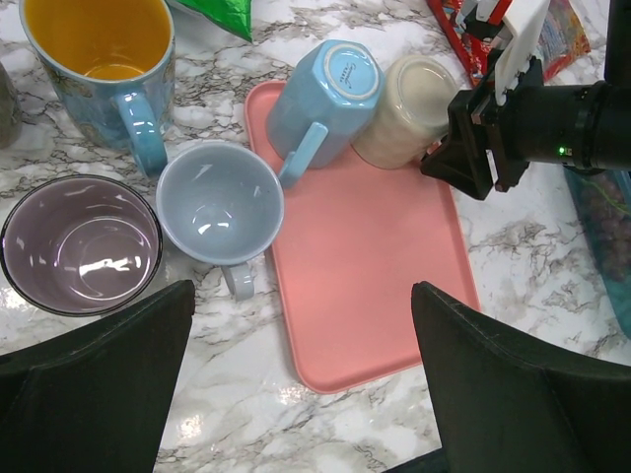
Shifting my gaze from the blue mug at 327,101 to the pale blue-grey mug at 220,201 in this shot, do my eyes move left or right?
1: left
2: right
1

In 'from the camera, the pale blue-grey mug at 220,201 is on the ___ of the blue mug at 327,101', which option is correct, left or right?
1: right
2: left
2

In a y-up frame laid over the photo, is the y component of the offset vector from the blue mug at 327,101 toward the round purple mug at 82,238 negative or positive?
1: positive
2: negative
2

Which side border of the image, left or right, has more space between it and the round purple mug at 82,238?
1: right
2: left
1

